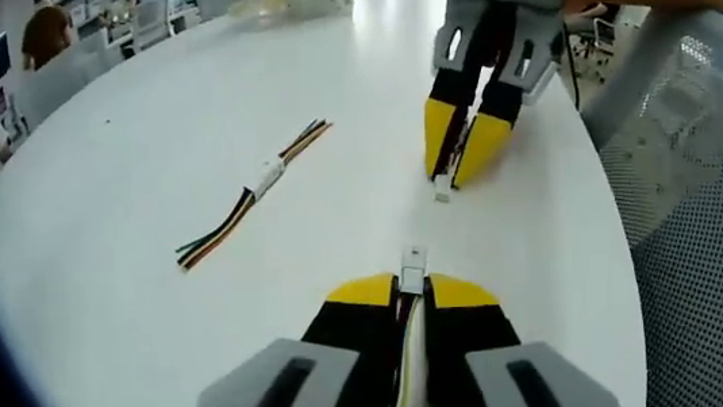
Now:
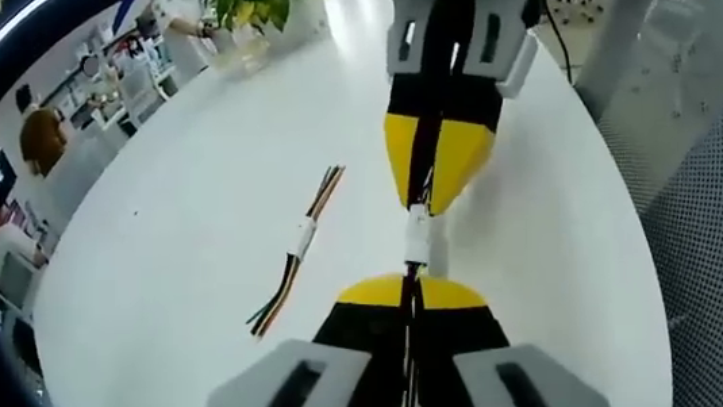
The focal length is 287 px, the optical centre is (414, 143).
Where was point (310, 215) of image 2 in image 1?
[282, 157]
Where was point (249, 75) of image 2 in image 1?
[260, 29]
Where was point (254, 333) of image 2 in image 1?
[181, 263]
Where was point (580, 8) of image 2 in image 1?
[595, 66]
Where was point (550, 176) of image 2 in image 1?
[544, 183]
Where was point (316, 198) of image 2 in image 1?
[294, 143]
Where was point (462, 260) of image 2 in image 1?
[435, 241]
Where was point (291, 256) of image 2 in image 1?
[248, 191]
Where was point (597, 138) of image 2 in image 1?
[595, 160]
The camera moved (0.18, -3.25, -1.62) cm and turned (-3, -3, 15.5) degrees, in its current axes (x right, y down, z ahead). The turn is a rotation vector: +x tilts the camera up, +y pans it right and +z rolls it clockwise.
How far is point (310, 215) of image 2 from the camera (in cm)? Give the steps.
Match in image 1: (282, 157)
Lens distortion: too large to triangulate
Estimated depth ~ 20.9 cm
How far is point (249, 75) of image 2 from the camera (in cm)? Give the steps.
Match in image 1: (260, 29)
Lens distortion: too large to triangulate
Estimated depth ~ 61.2 cm
